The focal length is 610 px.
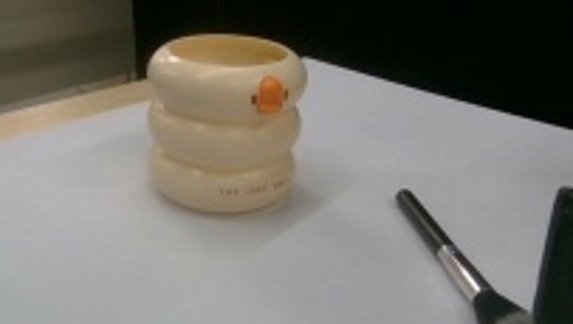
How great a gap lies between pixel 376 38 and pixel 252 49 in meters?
0.837

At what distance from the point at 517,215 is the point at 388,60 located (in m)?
0.807

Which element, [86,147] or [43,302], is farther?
[86,147]

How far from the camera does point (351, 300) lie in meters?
0.334

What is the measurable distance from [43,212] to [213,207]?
0.109 m

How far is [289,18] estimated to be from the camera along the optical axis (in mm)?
1407

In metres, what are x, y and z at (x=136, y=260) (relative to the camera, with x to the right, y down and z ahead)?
(-0.085, 0.056, 0.339)

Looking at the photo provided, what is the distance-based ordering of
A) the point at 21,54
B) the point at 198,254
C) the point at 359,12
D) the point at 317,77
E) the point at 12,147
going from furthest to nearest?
the point at 21,54, the point at 359,12, the point at 317,77, the point at 12,147, the point at 198,254

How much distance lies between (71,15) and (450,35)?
1.130 m

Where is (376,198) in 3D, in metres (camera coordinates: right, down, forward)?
(0.061, 0.026, 0.446)

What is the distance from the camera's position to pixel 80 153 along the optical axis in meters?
0.458

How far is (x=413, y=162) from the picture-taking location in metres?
0.511

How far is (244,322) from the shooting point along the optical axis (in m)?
0.303

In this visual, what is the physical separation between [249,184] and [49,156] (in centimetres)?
16.9

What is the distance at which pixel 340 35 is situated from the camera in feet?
4.255

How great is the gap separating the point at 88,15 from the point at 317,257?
163.1 cm

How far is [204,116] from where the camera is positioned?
0.368m

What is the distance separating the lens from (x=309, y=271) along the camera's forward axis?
352 mm

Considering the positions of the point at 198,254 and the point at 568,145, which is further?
the point at 568,145

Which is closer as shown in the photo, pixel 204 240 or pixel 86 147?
pixel 204 240

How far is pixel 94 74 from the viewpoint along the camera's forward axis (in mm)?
1881

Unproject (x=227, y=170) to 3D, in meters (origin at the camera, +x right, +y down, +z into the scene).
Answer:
(-0.038, 0.005, 0.382)

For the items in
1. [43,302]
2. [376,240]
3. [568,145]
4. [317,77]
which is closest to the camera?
[43,302]
